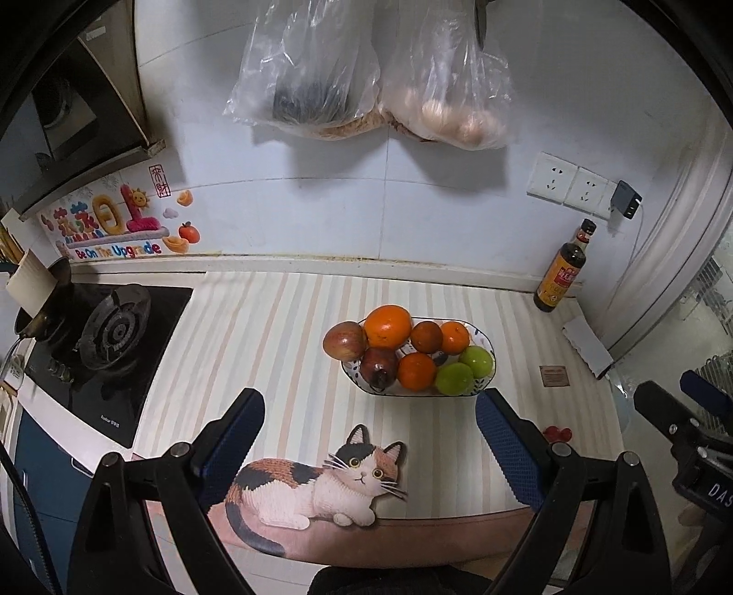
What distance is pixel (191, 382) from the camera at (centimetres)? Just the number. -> 43.9
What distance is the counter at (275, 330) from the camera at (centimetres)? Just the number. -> 52.4
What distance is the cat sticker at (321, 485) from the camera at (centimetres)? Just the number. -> 35.4
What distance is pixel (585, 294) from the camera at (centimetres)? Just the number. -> 59.5
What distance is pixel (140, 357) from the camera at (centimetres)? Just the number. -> 45.3
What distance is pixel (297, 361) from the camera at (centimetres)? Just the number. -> 48.5
